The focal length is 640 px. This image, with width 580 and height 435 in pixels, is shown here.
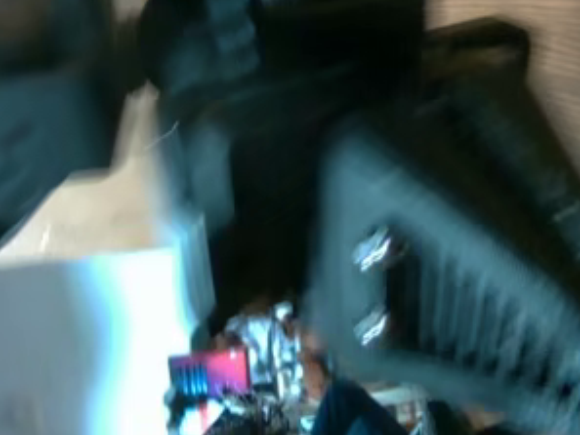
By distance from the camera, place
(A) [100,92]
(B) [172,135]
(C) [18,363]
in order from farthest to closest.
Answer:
(C) [18,363], (A) [100,92], (B) [172,135]

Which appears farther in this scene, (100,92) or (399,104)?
(100,92)

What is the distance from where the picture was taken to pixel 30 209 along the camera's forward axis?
8.22 inches

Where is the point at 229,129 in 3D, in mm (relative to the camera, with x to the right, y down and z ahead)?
(-11, -16, 116)

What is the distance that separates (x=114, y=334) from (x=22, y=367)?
0.514 meters

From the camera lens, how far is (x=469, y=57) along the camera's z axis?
0.465ft

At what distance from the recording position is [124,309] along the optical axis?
11.605 feet

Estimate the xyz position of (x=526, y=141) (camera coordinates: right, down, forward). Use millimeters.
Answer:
(46, -15, 120)

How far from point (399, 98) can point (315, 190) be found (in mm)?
25

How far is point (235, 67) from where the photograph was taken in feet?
0.425

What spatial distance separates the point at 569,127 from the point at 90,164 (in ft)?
0.805

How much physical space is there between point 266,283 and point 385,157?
5.1cm

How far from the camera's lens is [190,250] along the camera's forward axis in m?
0.137

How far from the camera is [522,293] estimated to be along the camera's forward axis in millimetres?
104

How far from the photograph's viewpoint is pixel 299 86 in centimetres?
12.2

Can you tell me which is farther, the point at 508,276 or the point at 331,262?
the point at 331,262

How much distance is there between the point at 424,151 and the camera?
0.113 meters

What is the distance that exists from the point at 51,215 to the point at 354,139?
2.870 feet

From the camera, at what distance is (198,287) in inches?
5.58

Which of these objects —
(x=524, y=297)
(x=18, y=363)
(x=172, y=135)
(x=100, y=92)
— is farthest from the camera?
(x=18, y=363)

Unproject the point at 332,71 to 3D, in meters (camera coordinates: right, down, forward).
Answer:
(0.009, -0.029, 0.125)

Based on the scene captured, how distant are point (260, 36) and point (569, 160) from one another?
6.6cm
